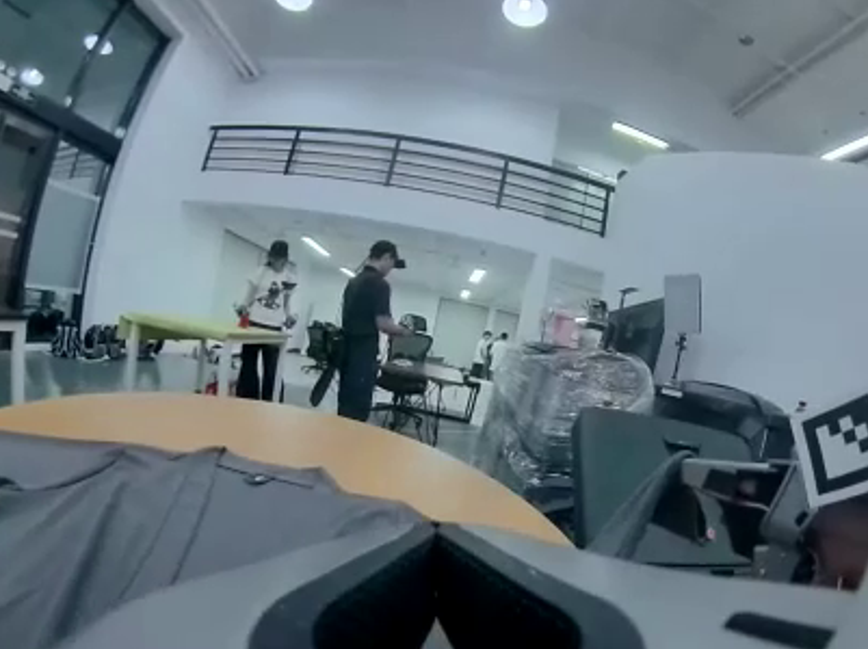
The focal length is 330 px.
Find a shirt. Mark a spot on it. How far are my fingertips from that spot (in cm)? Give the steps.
Where the fingertips would meet: at (451, 510), depth: about 11.0 cm
Shirt: at (366, 293), depth: about 197.3 cm
Forward = object depth - fingertip depth = 197.3 - 11.0 = 186.3 cm
Right of the fingertips: about -39.1 cm
Down from the fingertips: about -47.1 cm
Distance = sqrt(forward^2 + right^2 + down^2) = sqrt(186.3^2 + (-39.1)^2 + (-47.1)^2) = 196.1 cm
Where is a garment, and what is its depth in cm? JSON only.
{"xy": [252, 390], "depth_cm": 302.9}
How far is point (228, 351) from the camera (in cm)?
203.0
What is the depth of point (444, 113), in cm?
403.3
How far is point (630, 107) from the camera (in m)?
3.761
